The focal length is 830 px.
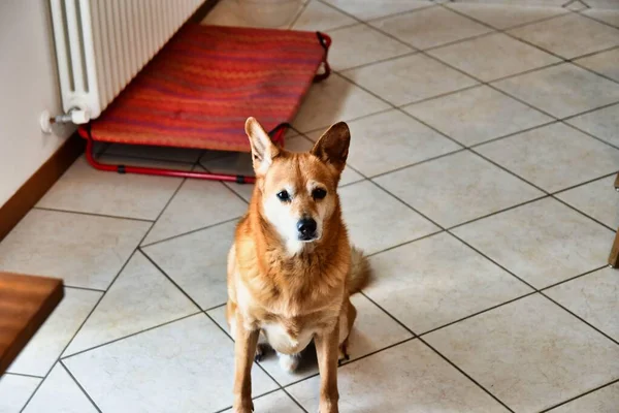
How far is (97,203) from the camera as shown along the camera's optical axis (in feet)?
8.75

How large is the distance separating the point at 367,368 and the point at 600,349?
0.60 meters

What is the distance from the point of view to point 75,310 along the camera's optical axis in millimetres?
2217

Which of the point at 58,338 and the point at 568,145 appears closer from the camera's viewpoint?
the point at 58,338

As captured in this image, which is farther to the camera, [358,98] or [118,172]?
[358,98]

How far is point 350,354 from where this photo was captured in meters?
2.09

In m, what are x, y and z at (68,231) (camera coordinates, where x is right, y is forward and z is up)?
(-0.73, 2.53, -0.08)

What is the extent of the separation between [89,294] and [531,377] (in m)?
1.19

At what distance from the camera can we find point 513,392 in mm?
1977

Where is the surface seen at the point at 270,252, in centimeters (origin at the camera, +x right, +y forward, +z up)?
(-8, 174, -10)

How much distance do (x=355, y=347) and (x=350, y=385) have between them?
14cm

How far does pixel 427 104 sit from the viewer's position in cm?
330

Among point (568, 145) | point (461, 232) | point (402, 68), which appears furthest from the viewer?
point (402, 68)

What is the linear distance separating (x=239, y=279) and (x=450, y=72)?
206 centimetres

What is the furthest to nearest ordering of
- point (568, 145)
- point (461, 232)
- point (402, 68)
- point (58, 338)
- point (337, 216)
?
point (402, 68) → point (568, 145) → point (461, 232) → point (58, 338) → point (337, 216)

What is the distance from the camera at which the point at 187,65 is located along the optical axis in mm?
3250

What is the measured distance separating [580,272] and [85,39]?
1.67m

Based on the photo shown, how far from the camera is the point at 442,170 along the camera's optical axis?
9.46 feet

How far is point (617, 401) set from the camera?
6.38ft

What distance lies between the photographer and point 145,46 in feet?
9.96

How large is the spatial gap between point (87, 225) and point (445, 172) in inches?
47.7

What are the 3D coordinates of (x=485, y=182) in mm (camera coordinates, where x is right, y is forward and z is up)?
(600, 2826, 83)

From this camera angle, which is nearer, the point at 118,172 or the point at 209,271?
the point at 209,271
